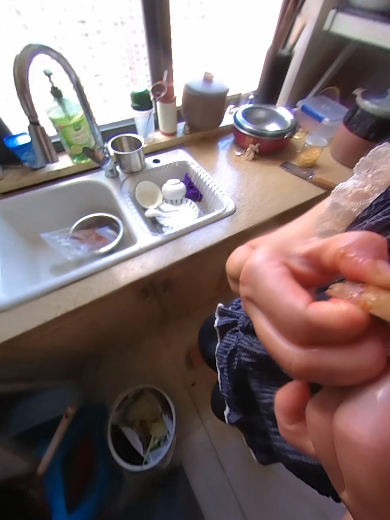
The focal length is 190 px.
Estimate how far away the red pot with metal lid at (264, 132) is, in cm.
94.9
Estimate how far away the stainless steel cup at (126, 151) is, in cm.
79.1
